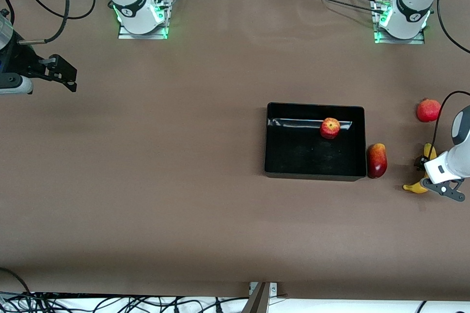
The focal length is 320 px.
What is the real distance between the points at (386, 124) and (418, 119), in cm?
11.9
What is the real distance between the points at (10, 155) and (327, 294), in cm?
116.5
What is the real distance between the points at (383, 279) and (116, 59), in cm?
122.9
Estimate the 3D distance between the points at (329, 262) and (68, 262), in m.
0.818
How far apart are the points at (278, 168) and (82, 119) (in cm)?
73.0
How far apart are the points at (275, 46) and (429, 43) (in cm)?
60.7
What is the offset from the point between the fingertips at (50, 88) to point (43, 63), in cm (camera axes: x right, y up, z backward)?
5.0, 3.1, 9.0
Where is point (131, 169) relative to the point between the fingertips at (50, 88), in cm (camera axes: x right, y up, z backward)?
0.3, -20.7, -39.5
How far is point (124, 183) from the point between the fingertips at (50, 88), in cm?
45.5
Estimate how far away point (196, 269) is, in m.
0.980
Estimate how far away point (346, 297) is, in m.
0.959
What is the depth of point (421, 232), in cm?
101.6
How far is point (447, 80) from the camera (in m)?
1.196
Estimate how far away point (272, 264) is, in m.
0.981
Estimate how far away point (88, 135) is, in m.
1.124
